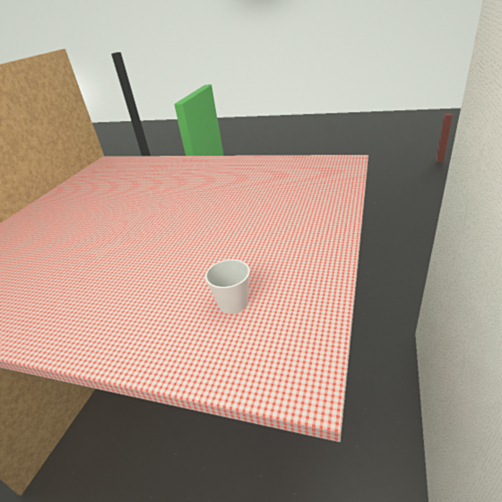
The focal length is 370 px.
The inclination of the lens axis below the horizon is 35°.
